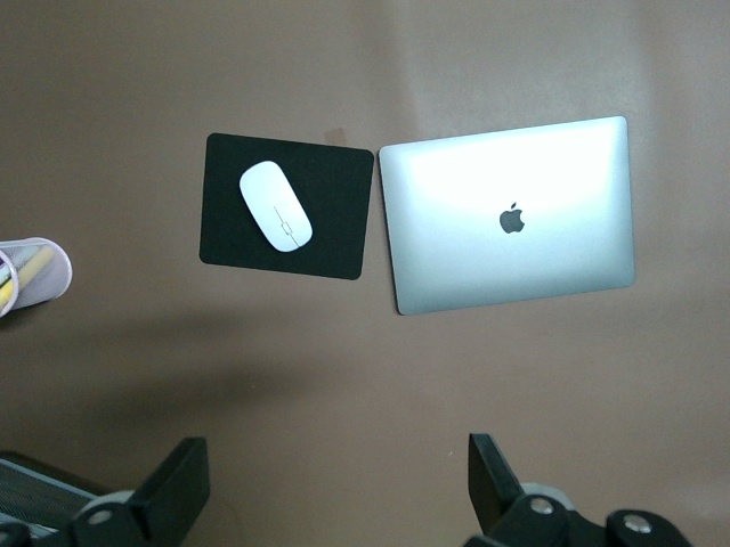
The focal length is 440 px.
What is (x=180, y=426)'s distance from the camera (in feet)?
1.923

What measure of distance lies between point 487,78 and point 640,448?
0.526m

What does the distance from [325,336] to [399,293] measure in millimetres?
111

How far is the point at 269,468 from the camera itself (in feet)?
1.949

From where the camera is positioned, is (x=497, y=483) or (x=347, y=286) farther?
(x=347, y=286)

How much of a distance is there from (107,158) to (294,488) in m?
0.490

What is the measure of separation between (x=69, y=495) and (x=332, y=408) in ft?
1.148

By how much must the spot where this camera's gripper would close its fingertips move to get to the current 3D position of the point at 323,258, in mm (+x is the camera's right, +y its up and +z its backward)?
(-46, 88, -393)

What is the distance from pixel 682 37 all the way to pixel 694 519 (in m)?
0.629

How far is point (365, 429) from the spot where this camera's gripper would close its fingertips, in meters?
0.445

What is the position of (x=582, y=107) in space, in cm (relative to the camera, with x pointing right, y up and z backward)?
(26.1, 20.8, -53.5)

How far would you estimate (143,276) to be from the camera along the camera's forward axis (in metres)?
0.560

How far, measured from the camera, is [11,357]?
574mm

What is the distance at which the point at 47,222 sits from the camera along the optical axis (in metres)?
0.551

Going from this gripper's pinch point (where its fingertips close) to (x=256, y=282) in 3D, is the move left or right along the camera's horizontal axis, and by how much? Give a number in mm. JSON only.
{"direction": "left", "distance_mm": 132}

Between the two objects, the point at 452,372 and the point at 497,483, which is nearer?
the point at 497,483

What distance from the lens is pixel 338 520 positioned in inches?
23.77

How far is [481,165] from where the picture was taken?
53.8cm

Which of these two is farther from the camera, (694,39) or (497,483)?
(694,39)

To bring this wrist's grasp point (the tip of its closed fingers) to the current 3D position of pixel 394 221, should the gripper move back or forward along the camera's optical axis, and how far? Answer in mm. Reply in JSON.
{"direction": "forward", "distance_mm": 382}

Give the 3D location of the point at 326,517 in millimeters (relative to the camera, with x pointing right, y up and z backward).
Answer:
(-57, -329, -604)

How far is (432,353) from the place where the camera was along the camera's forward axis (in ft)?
1.883

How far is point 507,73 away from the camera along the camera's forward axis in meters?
0.530

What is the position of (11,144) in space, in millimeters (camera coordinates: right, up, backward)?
(-438, 165, -539)

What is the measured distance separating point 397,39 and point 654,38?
307mm
